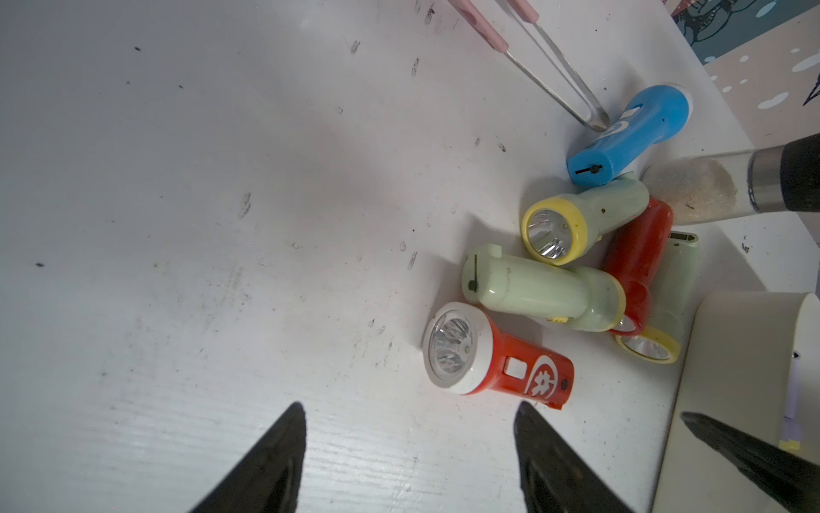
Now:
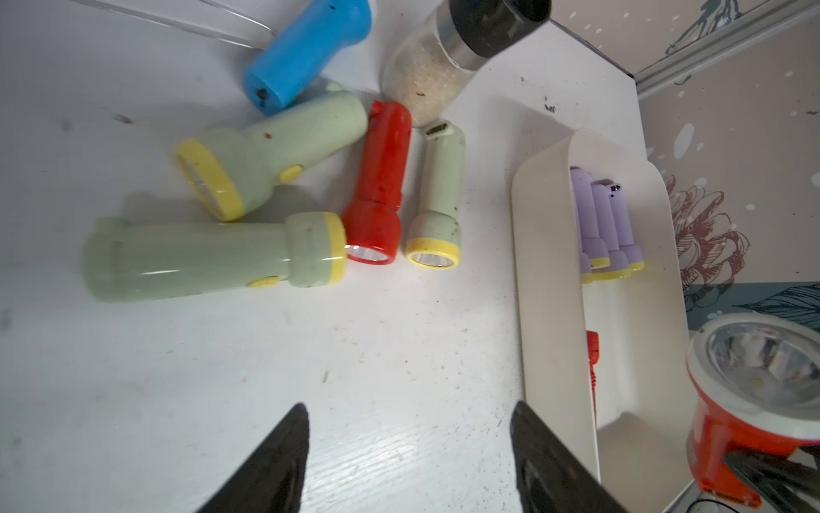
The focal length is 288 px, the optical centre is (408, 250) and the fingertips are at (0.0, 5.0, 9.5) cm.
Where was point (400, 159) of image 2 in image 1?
[656, 252]
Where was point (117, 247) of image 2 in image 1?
[508, 272]
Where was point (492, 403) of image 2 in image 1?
[626, 500]
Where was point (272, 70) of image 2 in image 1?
[618, 155]
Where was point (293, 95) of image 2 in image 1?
[614, 177]
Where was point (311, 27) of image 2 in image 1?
[646, 129]
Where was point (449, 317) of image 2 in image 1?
[621, 401]
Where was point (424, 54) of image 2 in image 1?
[710, 178]
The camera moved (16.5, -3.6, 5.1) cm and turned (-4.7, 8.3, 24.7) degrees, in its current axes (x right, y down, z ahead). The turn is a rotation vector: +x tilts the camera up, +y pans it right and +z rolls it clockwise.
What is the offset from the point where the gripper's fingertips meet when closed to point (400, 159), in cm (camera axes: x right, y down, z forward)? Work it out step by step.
Same point in image 1: (656, 252)
Lens distortion: small
Without the rotation = (656, 252) rotated by (4.7, -8.3, -24.7) degrees = (571, 143)
Shift in x = 571 − 400 = 171 px
Pixels from centre = 571 − 408 = 163 px
Depth = (focal length × move right − pixels from centre × move ahead) / shift = (288 × 16.5 − 163 × 5.1) / 171 = (4752 − 831.3) / 171 = 3920.7 / 171 = 22.9 cm
Right of the camera ≈ -0.6 cm
Down from the camera ≈ -6.8 cm
From the fingertips = (right, down, depth) − fingertips = (-0.6, -6.8, 22.9) − (0.0, 5.0, 9.5) = (-0.6, -11.8, 13.4) cm
Between the fingers? no
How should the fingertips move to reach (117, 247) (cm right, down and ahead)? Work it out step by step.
Same point in image 1: (508, 272)
Lens distortion: small
Without the rotation = (508, 272) rotated by (4.7, -8.3, -24.7) degrees = (460, 215)
Shift in x = 460 − 117 = 343 px
Pixels from centre = 460 − 408 = 52 px
Depth = (focal length × move right − pixels from centre × move ahead) / shift = (288 × 16.5 − 52 × 5.1) / 343 = (4752 − 265.2) / 343 = 4486.8 / 343 = 13.1 cm
Right of the camera = (x − centre x) × depth / focal length = (117 − 408) × 13.1 / 288 = -13.2 cm
Down from the camera = (y − centre y) × depth / focal length = (247 − 250) × 13.1 / 288 = -0.1 cm
From the fingertips = (right, down, depth) − fingertips = (-13.2, -0.1, 13.1) − (0.0, 5.0, 9.5) = (-13.2, -5.1, 3.6) cm
Between the fingers? no
